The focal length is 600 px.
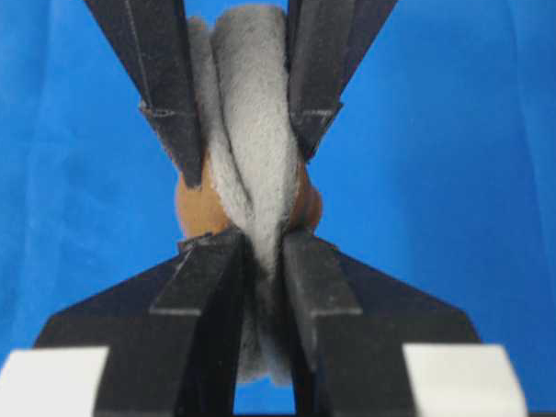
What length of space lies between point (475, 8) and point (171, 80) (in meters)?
0.325

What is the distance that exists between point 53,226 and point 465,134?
0.773 ft

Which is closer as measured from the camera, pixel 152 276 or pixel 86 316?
pixel 86 316

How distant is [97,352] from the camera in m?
0.071

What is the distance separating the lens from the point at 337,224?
1.062ft

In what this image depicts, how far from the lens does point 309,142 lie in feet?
0.503

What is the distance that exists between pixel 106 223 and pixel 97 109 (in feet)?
0.227

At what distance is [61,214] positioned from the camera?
1.027 feet

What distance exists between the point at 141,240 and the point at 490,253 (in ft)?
0.614

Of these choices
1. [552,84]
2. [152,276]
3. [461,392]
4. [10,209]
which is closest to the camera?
[461,392]

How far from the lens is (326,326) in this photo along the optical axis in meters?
0.077

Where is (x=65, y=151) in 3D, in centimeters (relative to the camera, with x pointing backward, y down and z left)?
(-32.7, -3.2, 11.6)

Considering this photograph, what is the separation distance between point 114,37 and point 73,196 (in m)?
0.229

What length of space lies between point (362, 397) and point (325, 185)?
27.0 cm

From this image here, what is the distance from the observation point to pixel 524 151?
1.144ft

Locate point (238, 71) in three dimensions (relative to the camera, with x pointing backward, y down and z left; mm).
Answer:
(-153, -35, 10)

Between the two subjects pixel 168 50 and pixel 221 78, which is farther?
pixel 221 78

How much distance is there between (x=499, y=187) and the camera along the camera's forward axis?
339 millimetres

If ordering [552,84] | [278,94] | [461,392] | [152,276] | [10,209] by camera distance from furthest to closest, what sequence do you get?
[552,84] → [10,209] → [278,94] → [152,276] → [461,392]

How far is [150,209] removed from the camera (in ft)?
1.042

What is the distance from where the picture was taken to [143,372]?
0.221 ft

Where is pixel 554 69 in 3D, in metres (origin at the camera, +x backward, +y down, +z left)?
(-0.371, -0.086, -0.171)
